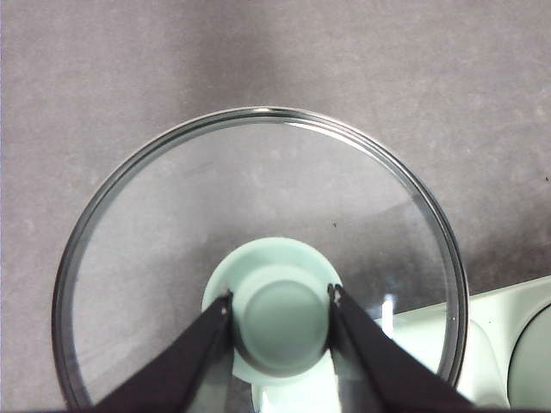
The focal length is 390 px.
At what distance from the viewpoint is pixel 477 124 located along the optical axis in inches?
15.79

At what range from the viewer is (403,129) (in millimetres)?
393

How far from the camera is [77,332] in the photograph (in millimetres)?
329

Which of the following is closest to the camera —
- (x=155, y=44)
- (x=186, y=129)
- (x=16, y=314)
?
(x=186, y=129)

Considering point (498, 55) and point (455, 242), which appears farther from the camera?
point (498, 55)

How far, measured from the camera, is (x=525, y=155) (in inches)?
15.72

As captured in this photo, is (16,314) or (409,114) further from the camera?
(409,114)

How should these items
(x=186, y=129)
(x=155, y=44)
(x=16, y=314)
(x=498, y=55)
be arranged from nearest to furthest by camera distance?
1. (x=186, y=129)
2. (x=16, y=314)
3. (x=155, y=44)
4. (x=498, y=55)

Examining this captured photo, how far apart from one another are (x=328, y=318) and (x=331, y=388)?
135 millimetres

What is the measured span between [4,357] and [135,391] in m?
0.33

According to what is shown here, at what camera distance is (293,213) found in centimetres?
36.3

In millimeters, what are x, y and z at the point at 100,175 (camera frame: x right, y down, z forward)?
(-164, -28, 355)

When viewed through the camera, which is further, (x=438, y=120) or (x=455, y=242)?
(x=438, y=120)

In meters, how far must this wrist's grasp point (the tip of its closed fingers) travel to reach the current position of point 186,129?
0.08

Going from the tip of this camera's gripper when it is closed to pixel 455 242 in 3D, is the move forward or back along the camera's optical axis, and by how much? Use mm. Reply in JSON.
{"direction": "forward", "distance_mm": 39}

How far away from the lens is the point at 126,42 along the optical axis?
0.38 metres

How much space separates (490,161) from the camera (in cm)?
39.4

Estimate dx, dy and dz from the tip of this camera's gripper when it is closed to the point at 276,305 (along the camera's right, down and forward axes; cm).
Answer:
(-0.2, -0.3, -1.6)

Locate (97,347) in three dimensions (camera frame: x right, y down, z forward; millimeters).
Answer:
(-153, 117, 327)

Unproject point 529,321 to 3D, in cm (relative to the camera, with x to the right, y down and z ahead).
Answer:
(19.5, 9.0, 30.8)

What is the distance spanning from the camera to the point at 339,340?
3.99 inches

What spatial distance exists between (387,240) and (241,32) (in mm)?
253

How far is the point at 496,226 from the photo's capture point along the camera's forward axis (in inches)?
15.00

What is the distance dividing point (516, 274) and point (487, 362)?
0.14 m

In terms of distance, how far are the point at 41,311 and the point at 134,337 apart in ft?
0.26

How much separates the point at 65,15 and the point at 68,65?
0.183 feet

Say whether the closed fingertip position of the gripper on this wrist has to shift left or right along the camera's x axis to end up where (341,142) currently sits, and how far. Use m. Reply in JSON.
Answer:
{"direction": "right", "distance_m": 0.023}
